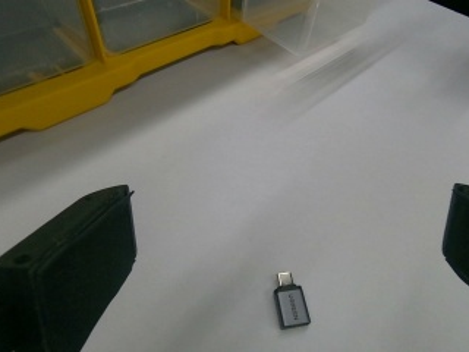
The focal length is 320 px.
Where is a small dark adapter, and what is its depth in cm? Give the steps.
Position in the image: (290, 302)
Endpoints: (285, 273), (296, 326)
Apparent size = sqrt((296 - 285)^2 + (326 - 273)^2) = 54 px
Actual size: about 2.7 cm
Distance from the camera = focal length * actual size / apparent size = 320 * 2.7 / 54 = 16.0 cm
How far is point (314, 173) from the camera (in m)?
0.22
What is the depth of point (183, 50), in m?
0.27
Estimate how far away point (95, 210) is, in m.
0.07
